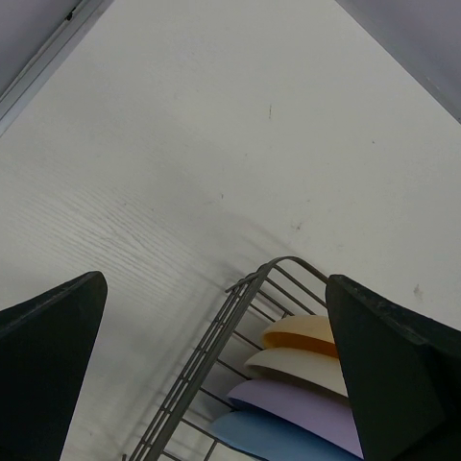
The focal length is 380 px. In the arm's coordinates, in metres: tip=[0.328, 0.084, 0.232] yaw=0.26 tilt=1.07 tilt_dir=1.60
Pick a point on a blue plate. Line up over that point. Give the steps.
Blue plate: pixel (259, 434)
Going straight down, the gripper lands at: (131, 284)
Offset right in the picture ≈ 0.065 m
Offset up in the picture ≈ -0.096 m
Picture right, in the arm's axes = (cos(yaw), sin(yaw)) = (cos(0.26), sin(0.26)) = (0.966, 0.257)
Picture up, in the arm's axes = (-sin(yaw), cos(yaw)) = (-0.257, 0.966)
Move = offset right * picture right + offset up * picture up = 0.065 * (0.966, 0.257) + (-0.096) * (-0.257, 0.966) = (0.087, -0.076) m
Target = tip + move = (0.328, 0.084) + (0.087, -0.076) = (0.415, 0.008) m
Distance to move = sqrt(0.087^2 + (-0.076)^2) = 0.116 m
Lined up before the move (within 0.02 m)? 0.116 >= 0.02, so no
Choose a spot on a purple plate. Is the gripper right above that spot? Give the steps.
Purple plate: pixel (322, 415)
Going straight down, the gripper lands at: (131, 284)
Offset right in the picture ≈ 0.092 m
Offset up in the picture ≈ -0.078 m
Picture right, in the arm's axes = (cos(yaw), sin(yaw)) = (cos(0.26), sin(0.26)) = (0.966, 0.257)
Picture up, in the arm's axes = (-sin(yaw), cos(yaw)) = (-0.257, 0.966)
Move = offset right * picture right + offset up * picture up = 0.092 * (0.966, 0.257) + (-0.078) * (-0.257, 0.966) = (0.109, -0.052) m
Target = tip + move = (0.328, 0.084) + (0.109, -0.052) = (0.437, 0.032) m
Distance to move = sqrt(0.109^2 + (-0.052)^2) = 0.121 m
Lined up (within 0.02 m)? 0.121 >= 0.02, so no
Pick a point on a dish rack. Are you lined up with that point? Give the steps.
Dish rack: pixel (285, 287)
Going straight down, the gripper lands at: (131, 284)
Offset right in the picture ≈ 0.161 m
Offset up in the picture ≈ 0.000 m
Picture right, in the arm's axes = (cos(yaw), sin(yaw)) = (cos(0.26), sin(0.26)) = (0.966, 0.257)
Picture up, in the arm's axes = (-sin(yaw), cos(yaw)) = (-0.257, 0.966)
Move = offset right * picture right + offset up * picture up = 0.161 * (0.966, 0.257) + 0.000 * (-0.257, 0.966) = (0.156, 0.041) m
Target = tip + move = (0.328, 0.084) + (0.156, 0.041) = (0.484, 0.125) m
Distance to move = sqrt(0.156^2 + 0.041^2) = 0.161 m
Lined up (within 0.02 m)? 0.161 >= 0.02, so no
